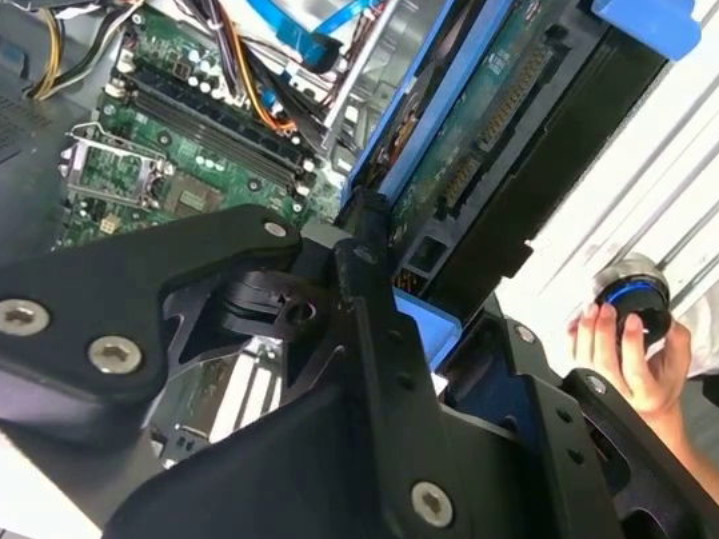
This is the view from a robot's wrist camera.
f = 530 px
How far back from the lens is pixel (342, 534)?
approx. 2.5 inches

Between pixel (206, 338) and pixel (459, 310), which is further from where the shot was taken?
pixel (459, 310)

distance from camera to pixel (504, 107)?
approx. 4.2 inches

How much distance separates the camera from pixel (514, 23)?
approx. 4.5 inches

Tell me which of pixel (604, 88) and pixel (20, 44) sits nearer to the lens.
pixel (604, 88)

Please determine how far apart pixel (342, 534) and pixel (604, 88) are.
approx. 3.5 inches

